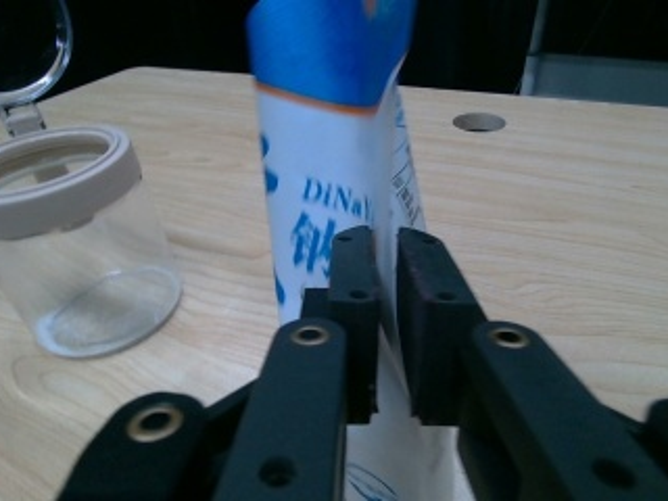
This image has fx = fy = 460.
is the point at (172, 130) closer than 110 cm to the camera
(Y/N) Y
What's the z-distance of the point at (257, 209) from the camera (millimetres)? Maybe 334 mm.
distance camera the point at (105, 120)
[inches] It's roughly 20.5 in from the lens.
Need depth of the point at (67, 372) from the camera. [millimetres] 226 mm, roughly.
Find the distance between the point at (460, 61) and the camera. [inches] 59.9 in, roughly.
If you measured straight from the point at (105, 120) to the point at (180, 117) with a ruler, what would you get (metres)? About 0.093 m.
